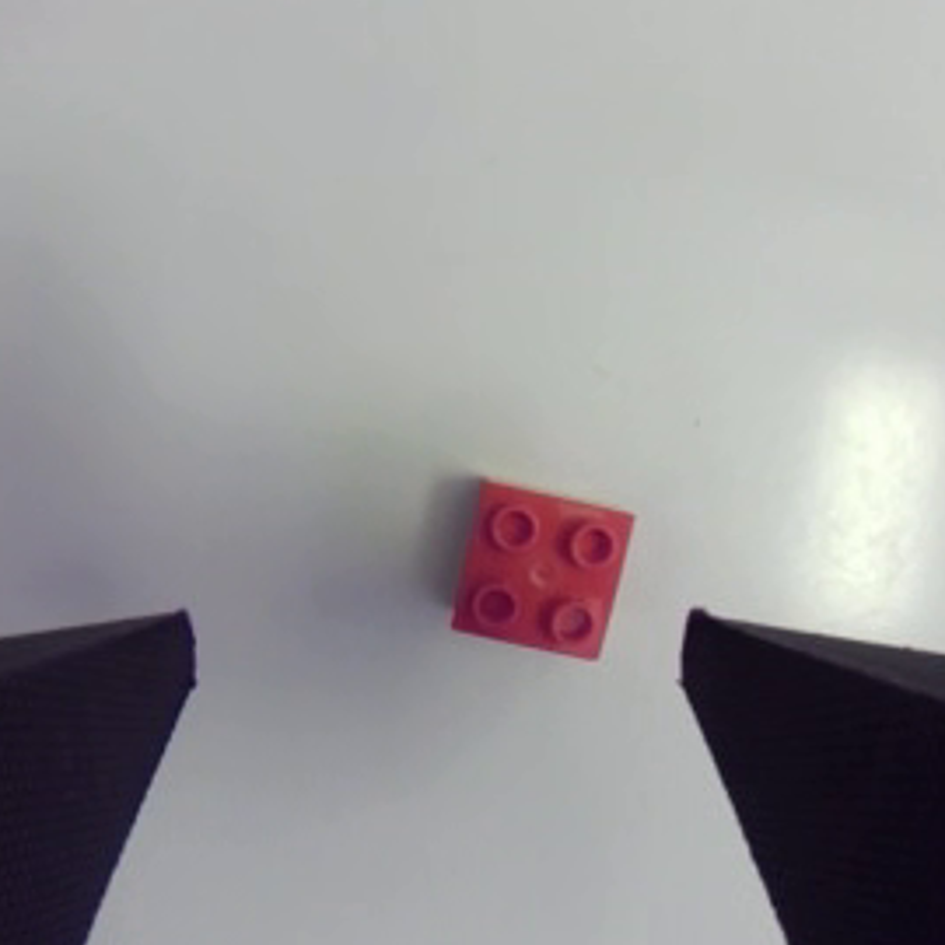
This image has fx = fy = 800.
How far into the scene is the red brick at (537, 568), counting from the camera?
about 15.9cm
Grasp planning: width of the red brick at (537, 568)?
about 3.1cm
